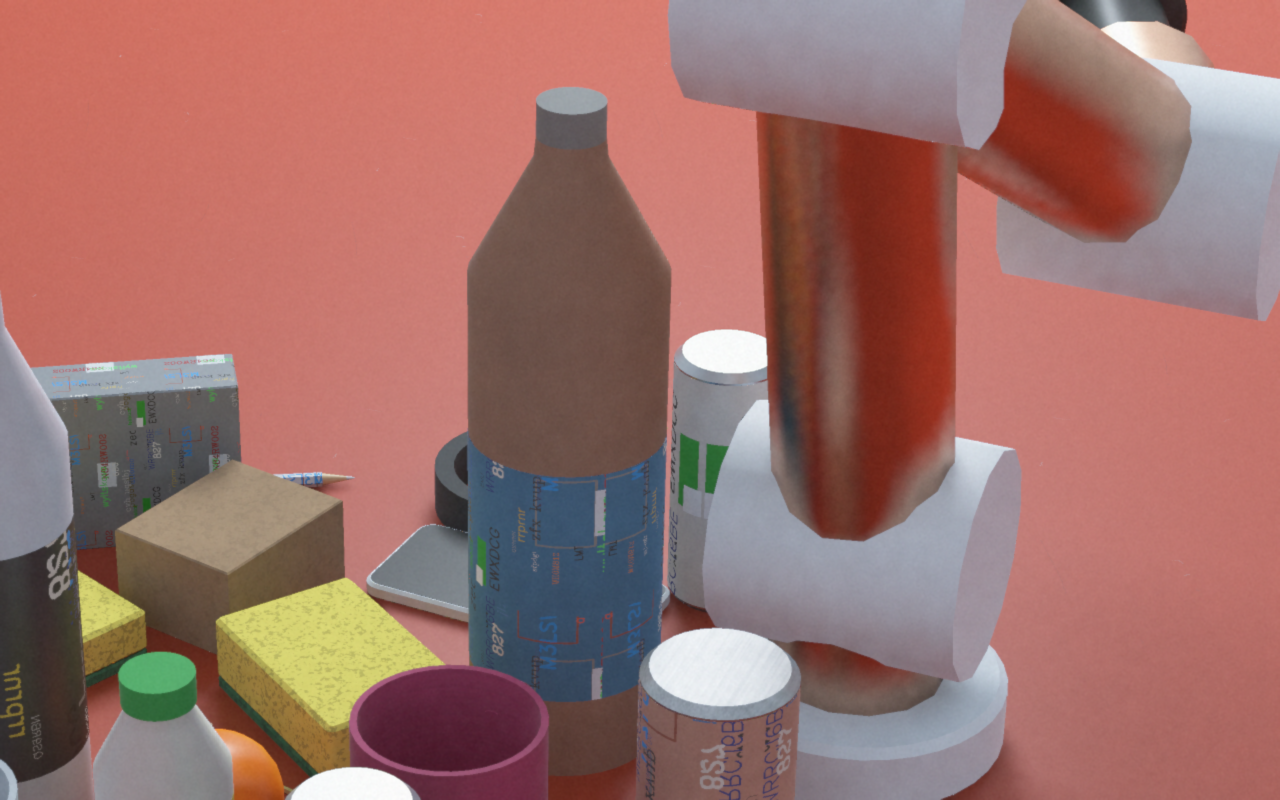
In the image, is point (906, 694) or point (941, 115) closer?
point (941, 115)

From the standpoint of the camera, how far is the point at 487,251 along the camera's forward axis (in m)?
1.321

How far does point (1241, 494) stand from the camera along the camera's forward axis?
1.651m

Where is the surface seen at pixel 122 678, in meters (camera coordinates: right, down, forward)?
(-0.202, 0.109, 1.214)

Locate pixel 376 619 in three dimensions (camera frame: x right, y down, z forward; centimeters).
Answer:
(-12.3, 10.2, 145.1)

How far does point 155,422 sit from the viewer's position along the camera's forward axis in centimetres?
154.8

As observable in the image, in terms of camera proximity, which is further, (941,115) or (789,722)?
(789,722)

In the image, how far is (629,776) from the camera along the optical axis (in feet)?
4.622

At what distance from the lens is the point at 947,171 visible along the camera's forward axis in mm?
1245

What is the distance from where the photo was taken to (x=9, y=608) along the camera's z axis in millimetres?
1285

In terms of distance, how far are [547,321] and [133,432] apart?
330 mm

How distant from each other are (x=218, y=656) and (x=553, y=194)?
0.305 m

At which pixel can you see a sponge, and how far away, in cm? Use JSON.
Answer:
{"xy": [312, 666], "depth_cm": 141.5}

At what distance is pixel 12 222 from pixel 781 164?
814mm

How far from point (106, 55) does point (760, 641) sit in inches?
40.69

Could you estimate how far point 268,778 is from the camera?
52.21 inches

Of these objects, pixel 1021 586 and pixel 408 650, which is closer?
pixel 408 650

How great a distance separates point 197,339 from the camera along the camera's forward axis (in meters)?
1.784

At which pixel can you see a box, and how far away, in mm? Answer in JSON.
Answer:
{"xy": [227, 550], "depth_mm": 1481}
